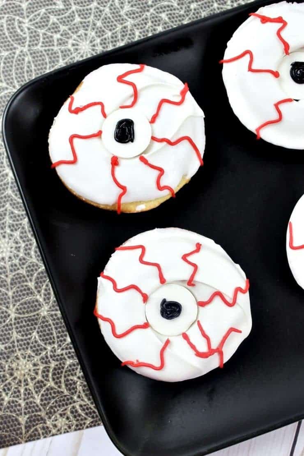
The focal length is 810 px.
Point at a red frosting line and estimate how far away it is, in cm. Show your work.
Location: (250, 63)
Opposite edges: (219, 60), (279, 74)
Size in the image = sqrt((279 - 219)^2 + (74 - 60)^2) = 62 px
True size: about 3.1 cm
Distance = focal length * true size / size in the image = 810 * 3.1 / 62 = 40.5 cm
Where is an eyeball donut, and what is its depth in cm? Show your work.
Location: (172, 305)
Opposite edges: (105, 268), (240, 341)
Size in the image = sqrt((240 - 105)^2 + (341 - 268)^2) = 153 px
True size: about 7.8 cm
Distance = focal length * true size / size in the image = 810 * 7.8 / 153 = 41.3 cm
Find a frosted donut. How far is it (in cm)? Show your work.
Location: (128, 137)
Opposite edges: (55, 169), (199, 107)
Size in the image = sqrt((199 - 55)^2 + (169 - 107)^2) = 157 px
True size: about 7.9 cm
Distance = focal length * true size / size in the image = 810 * 7.9 / 157 = 40.8 cm
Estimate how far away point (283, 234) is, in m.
0.430
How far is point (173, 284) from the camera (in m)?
0.408
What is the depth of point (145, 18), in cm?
46.5
